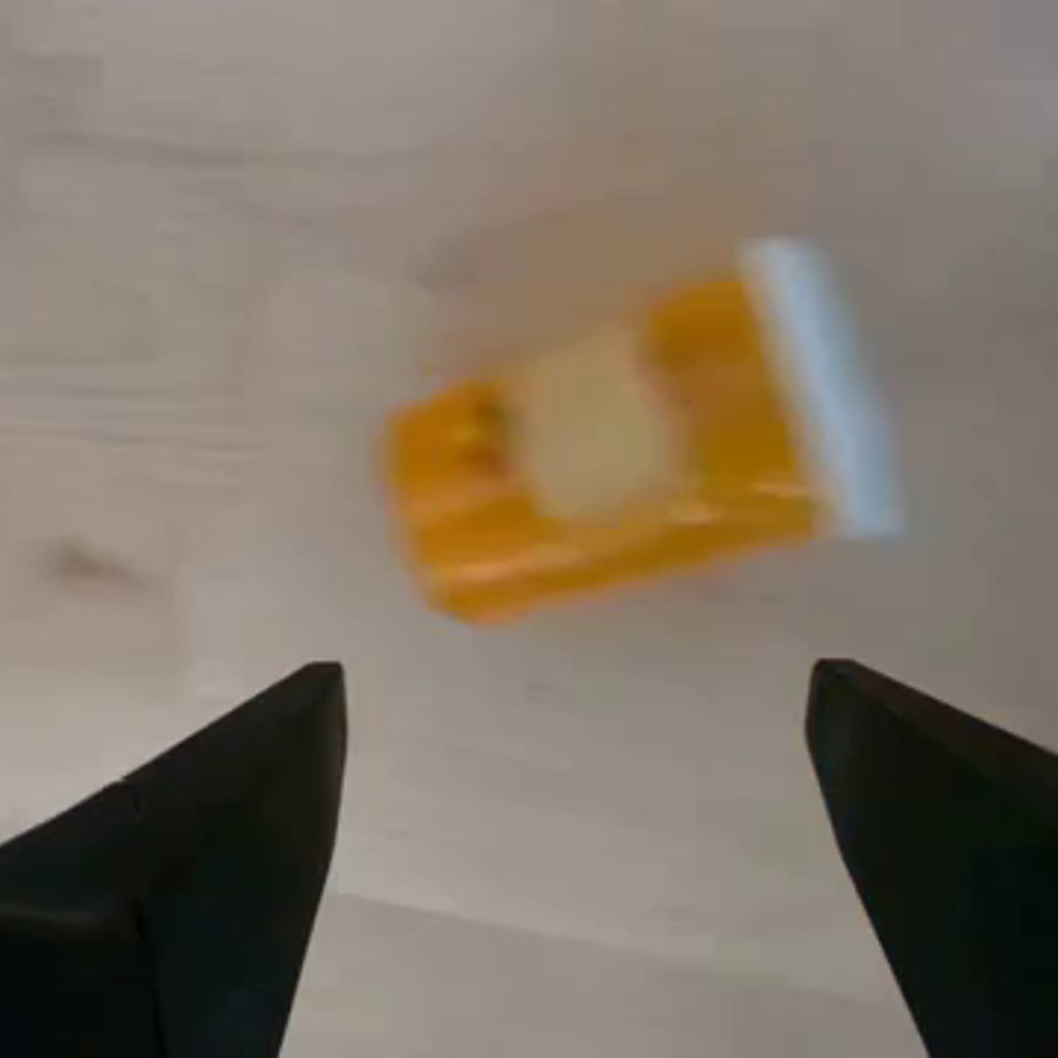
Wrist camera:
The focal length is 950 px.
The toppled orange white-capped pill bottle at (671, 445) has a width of 0.035 metres.
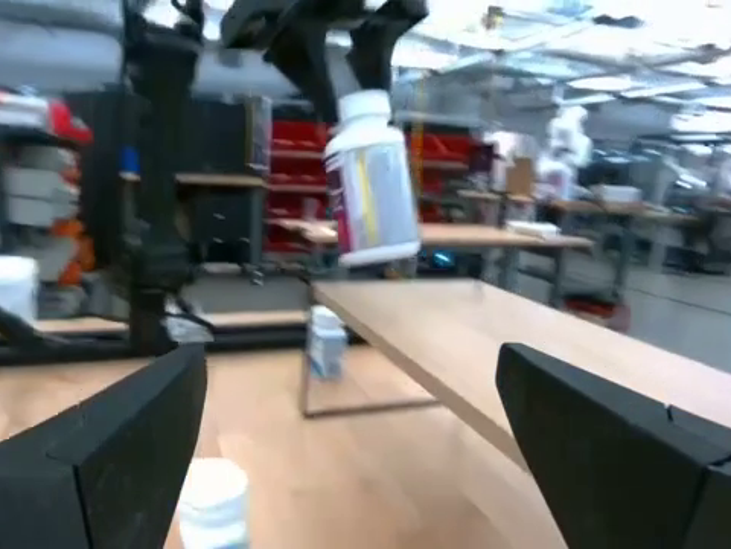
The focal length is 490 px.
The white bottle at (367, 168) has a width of 0.064 metres.
